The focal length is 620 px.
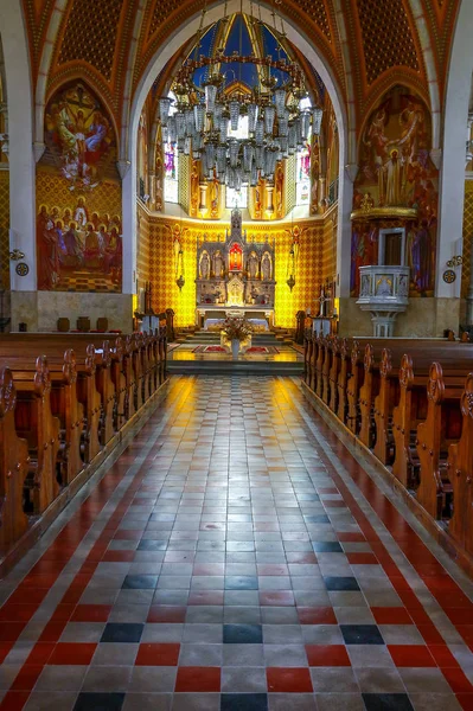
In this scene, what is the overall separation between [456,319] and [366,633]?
641 inches

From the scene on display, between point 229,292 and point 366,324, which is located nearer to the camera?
point 366,324

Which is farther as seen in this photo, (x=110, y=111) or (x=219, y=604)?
(x=110, y=111)

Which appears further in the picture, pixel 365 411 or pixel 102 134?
pixel 102 134

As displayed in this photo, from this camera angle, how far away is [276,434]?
8211 mm

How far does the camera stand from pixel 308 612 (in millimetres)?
3441

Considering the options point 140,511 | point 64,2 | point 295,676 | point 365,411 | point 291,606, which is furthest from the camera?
point 64,2

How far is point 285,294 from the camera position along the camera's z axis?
26359 mm

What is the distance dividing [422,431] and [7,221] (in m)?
16.2

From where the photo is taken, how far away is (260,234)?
2672cm

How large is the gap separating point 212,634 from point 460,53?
699 inches

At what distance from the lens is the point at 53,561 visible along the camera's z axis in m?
4.04

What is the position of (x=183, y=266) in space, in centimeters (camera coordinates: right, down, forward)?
(-223, -373, 2594)

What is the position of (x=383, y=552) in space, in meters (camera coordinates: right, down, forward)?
(1.01, 1.35, 4.27)

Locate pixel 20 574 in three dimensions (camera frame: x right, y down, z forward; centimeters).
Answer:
(-132, 134, 382)

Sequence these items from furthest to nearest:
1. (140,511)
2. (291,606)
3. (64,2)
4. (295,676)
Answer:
1. (64,2)
2. (140,511)
3. (291,606)
4. (295,676)

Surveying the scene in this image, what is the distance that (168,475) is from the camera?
617cm

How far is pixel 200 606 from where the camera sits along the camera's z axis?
3504 millimetres

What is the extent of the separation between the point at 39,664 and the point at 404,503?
3.33 meters

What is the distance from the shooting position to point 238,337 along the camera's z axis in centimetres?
1734

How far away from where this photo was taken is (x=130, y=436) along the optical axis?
7922 millimetres

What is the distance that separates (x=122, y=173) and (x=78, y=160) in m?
1.35

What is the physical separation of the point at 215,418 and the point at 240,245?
17.2 meters
